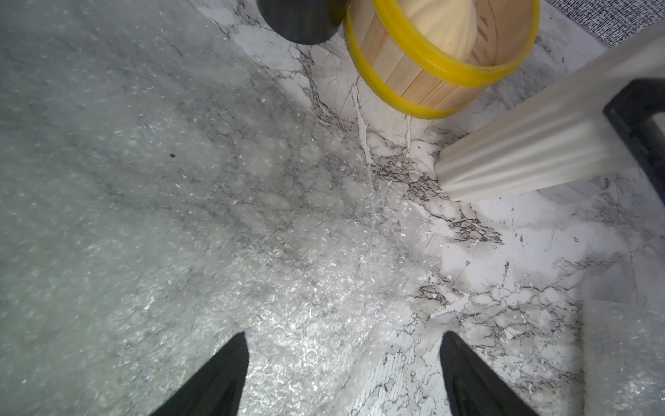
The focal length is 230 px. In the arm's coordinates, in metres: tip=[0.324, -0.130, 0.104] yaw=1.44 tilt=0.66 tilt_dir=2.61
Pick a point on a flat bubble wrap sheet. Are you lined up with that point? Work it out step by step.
Flat bubble wrap sheet: at (180, 216)
Where the gripper would land, going straight down: (303, 295)
Gap right in the picture ~ -0.090 m
Gap up in the picture ~ 0.056 m
Picture right, in the arm's axes = (cos(yaw), sin(yaw)) = (cos(1.44), sin(1.44)) = (0.130, 0.991)
Picture up, in the arm's axes = (-sin(yaw), cos(yaw)) = (-0.991, 0.130)
Move = gap right * picture right + gap up * picture up = -0.090 * (0.130, 0.991) + 0.056 * (-0.991, 0.130) = (-0.067, -0.082) m
Target = tip + move = (0.324, -0.130) + (-0.067, -0.082) = (0.257, -0.212) m
Distance to move = sqrt((-0.067)**2 + (-0.082)**2) = 0.106 m
Lined up (within 0.02 m)? 0.106 >= 0.02, so no
